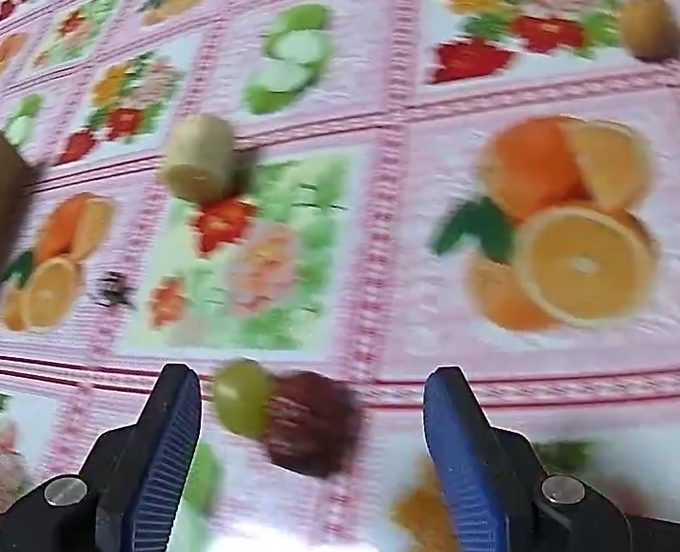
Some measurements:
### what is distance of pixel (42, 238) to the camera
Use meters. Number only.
0.302

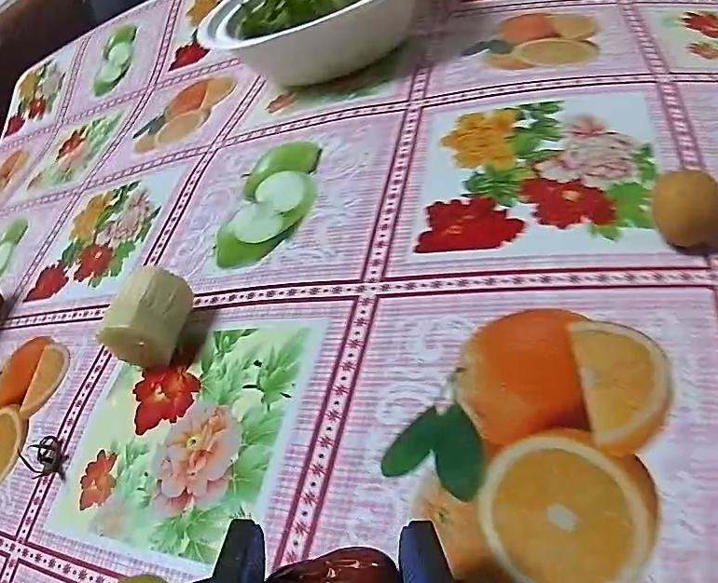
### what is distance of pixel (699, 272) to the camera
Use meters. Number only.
0.163

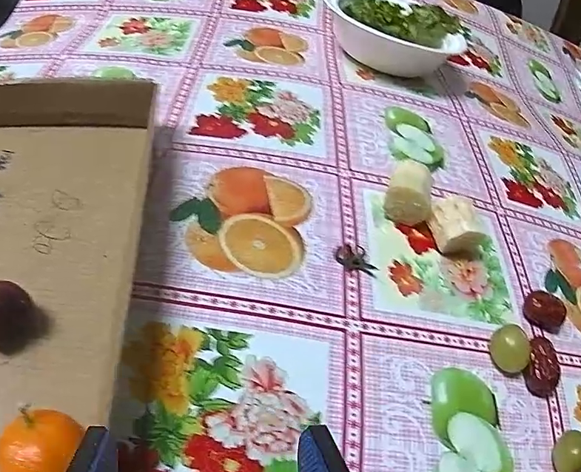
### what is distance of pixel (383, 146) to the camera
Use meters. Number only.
0.342

